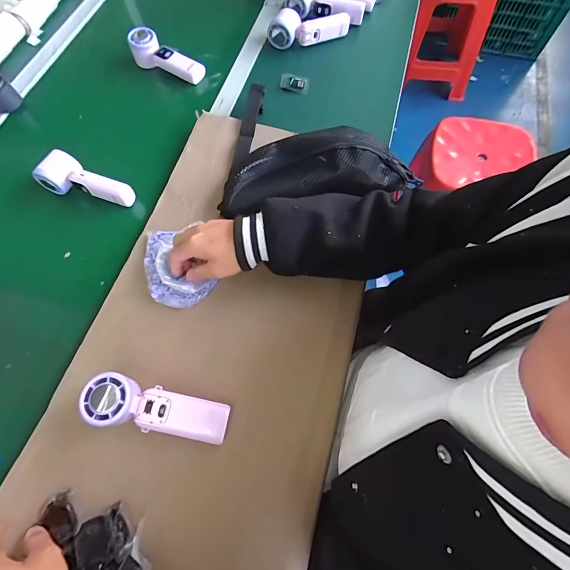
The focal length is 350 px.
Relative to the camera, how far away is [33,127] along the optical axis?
69.4 centimetres

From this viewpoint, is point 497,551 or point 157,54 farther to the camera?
point 157,54

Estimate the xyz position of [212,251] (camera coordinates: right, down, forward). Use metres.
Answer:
(-0.090, -0.044, 0.430)

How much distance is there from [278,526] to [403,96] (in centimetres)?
162.8

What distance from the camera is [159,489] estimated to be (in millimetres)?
446

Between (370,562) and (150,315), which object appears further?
(150,315)

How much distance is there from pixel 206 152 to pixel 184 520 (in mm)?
521

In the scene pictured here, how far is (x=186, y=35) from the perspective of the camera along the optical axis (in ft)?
2.985

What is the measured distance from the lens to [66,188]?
55.7cm

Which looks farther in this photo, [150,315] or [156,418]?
[150,315]

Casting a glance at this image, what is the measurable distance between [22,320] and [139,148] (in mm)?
476

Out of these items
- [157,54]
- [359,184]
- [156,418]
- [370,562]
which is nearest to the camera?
[370,562]

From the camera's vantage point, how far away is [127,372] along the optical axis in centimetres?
50.0

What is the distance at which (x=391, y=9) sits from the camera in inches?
31.16

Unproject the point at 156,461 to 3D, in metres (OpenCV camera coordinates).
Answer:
(-0.161, 0.217, 0.464)

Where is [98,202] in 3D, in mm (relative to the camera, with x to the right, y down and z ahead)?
(-324, -144, 589)

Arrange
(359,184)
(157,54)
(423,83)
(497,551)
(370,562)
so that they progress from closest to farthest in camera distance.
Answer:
(497,551), (370,562), (359,184), (157,54), (423,83)

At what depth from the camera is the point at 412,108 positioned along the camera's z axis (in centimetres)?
155.7

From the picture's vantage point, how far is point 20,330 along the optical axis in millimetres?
506

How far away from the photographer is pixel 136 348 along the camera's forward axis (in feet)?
1.677

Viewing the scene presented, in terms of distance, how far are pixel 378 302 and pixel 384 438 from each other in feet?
0.860

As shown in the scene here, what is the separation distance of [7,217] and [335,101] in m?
0.782

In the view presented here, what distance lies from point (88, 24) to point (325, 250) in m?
0.891
